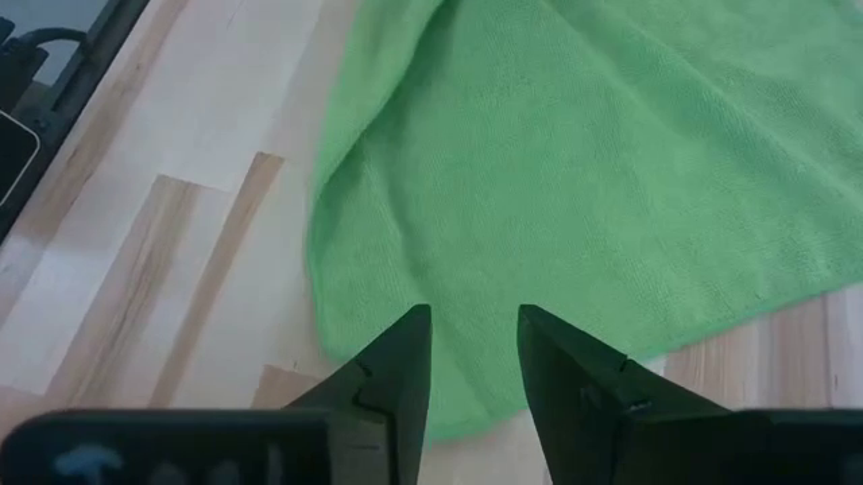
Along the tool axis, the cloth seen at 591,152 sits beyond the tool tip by 14.2 centimeters.
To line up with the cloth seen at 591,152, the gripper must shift right.
